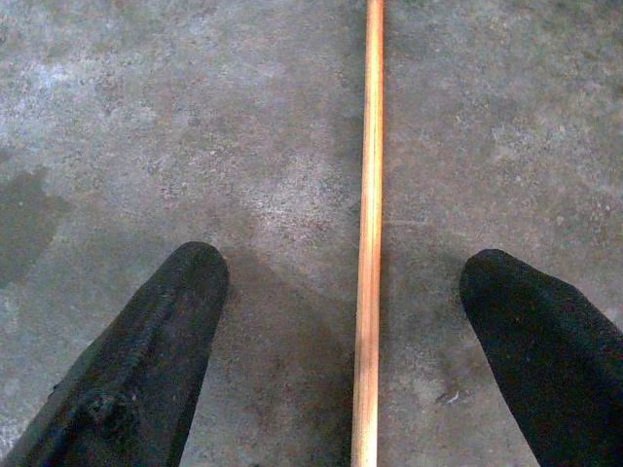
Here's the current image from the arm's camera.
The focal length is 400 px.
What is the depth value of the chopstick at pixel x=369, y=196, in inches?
It's 4.4 in away.
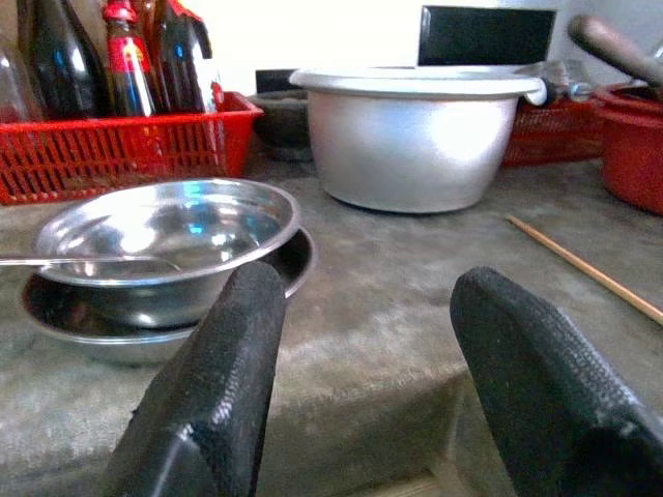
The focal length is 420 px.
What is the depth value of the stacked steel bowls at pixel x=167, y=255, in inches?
It's 11.7 in away.
